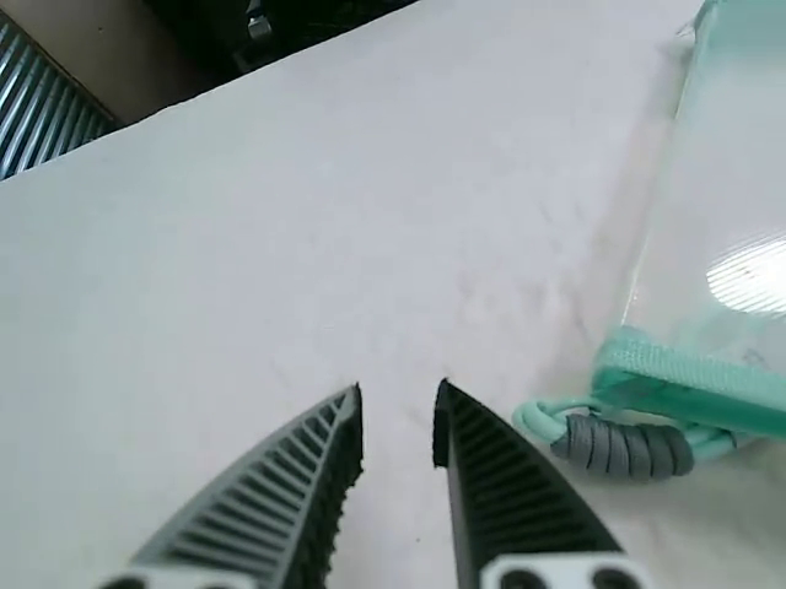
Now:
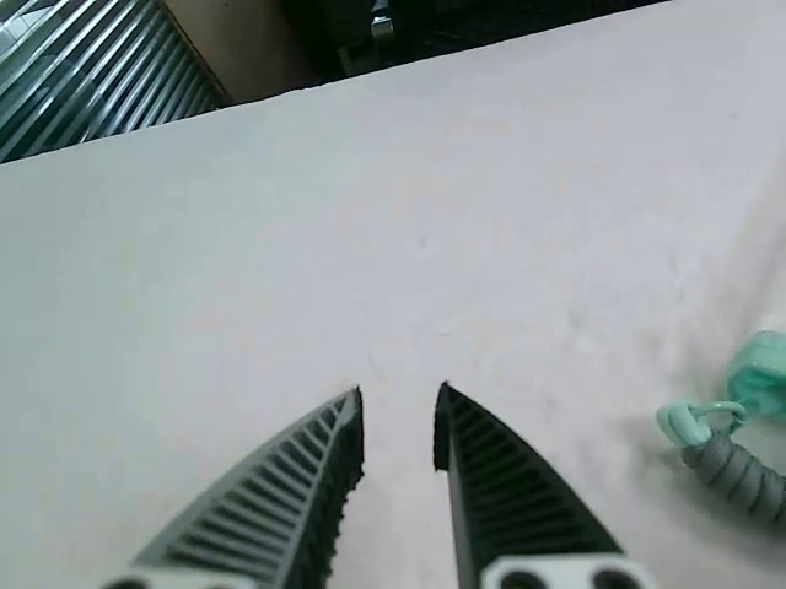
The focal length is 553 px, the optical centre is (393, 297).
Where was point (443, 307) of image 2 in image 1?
[342, 297]
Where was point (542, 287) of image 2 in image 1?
[431, 260]
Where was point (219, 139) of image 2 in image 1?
[98, 169]
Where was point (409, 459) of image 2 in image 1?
hidden
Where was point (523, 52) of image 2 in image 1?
[388, 31]
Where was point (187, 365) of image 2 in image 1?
[94, 407]
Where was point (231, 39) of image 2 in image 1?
[113, 63]
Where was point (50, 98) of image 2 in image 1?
out of view
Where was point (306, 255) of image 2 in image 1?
[201, 272]
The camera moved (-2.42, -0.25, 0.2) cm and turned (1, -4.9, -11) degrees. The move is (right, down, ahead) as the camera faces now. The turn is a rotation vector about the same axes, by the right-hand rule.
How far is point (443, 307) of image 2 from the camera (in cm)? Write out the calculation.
In image 1: (342, 297)
Lens distortion: small
With the camera's turn undone = (342, 297) rotated by (-1, 4.9, 11) degrees = (389, 301)
Shift in x = 389 - 443 = -54 px
Pixels from centre = 389 - 393 = -4 px
Depth = (focal length * move right - pixels from centre * move ahead) / shift = (553 * (-2.42) - (-4) * 0.2) / (-54) = (-1338.26 - (-0.8)) / (-54) = -1337.46 / (-54) = 24.8 cm
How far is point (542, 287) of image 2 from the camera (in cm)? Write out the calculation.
In image 1: (431, 260)
Lens distortion: small
With the camera's turn undone = (431, 260) rotated by (-1, 4.9, 11) degrees = (484, 282)
Shift in x = 484 - 542 = -58 px
Pixels from centre = 484 - 393 = 91 px
Depth = (focal length * move right - pixels from centre * move ahead) / shift = (553 * (-2.42) - 91 * 0.2) / (-58) = (-1338.26 - 18.2) / (-58) = -1356.46 / (-58) = 23.4 cm
